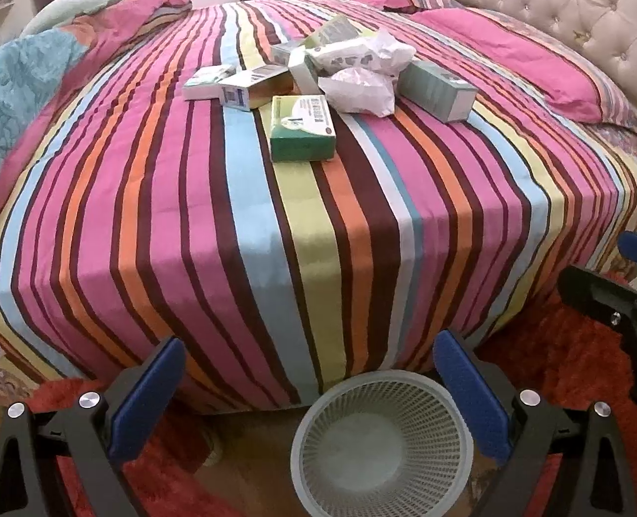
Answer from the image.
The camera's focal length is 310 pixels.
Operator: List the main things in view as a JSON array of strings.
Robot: ["bed", "striped cover", "pillows", "small boxes", "crumpled white plastic bag", "white basket", "red rug", "gripper fingers"]
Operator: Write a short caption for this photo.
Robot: Small boxes and a crumpled white plastic bag lie on a brightly striped bed, with an empty basket on the floor in front of it.
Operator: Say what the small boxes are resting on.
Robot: The small boxes are resting on the striped cover of the bed.
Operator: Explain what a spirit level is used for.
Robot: A spirit level is used to check whether a surface is perfectly horizontal or vertical.
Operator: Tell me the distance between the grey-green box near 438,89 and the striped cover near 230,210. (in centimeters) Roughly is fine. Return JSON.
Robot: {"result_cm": 25}
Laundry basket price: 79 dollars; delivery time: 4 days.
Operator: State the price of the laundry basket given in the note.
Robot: 79 dollars
